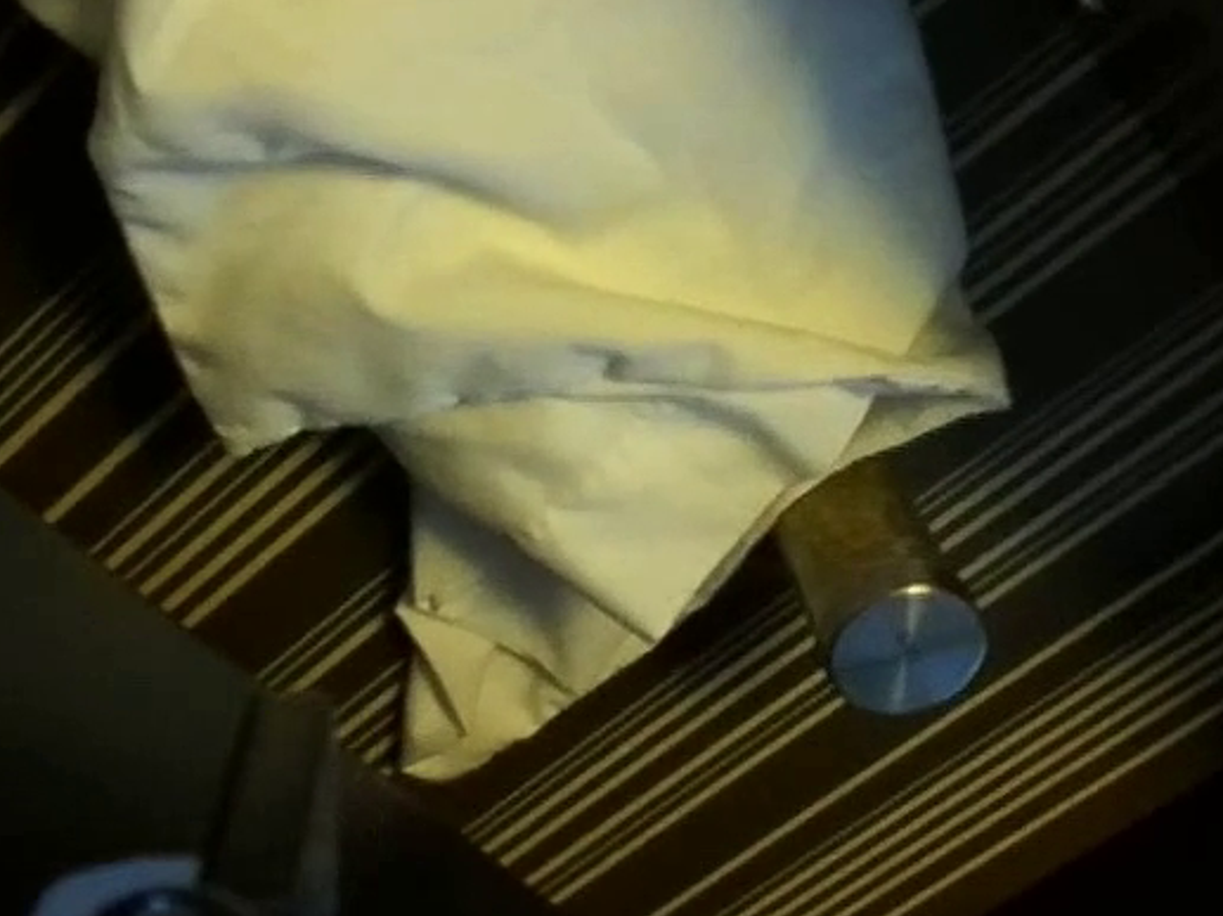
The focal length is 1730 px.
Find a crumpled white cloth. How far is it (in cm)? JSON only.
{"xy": [547, 155], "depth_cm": 40.5}
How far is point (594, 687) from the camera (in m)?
0.574
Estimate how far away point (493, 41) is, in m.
0.389
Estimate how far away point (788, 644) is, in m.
0.594
